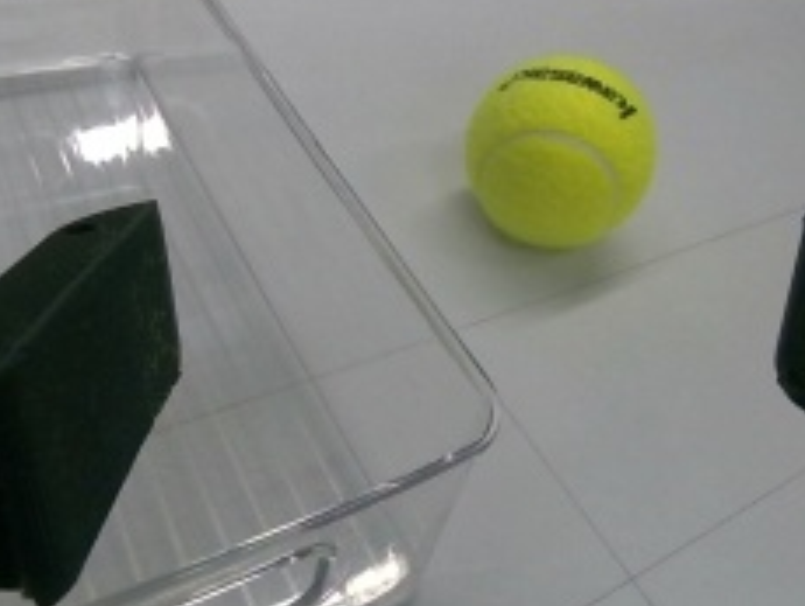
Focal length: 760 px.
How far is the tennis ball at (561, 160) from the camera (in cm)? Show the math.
Physical size ≈ 6.2 cm
Opposite edges: (561, 57), (561, 246)
Size in pixels = 246 − 57 = 189 px
Depth = focal length × physical size / size in pixels = 760 × 6.2 / 189 = 24.9 cm
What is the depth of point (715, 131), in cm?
36.4
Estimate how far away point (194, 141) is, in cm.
28.0
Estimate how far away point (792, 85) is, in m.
0.412
